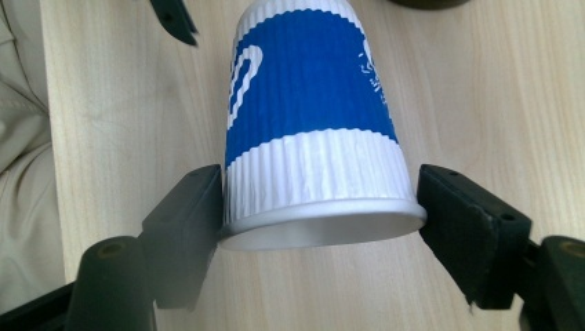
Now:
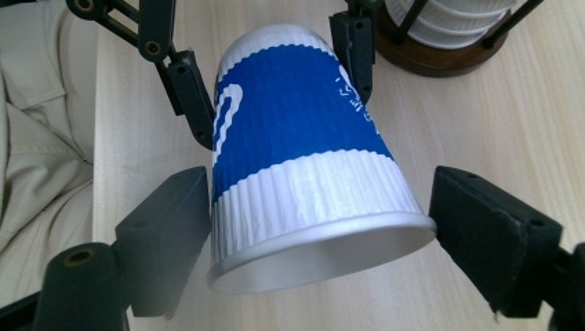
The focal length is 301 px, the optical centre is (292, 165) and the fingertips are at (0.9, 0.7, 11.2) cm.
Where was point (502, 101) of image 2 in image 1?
[496, 36]
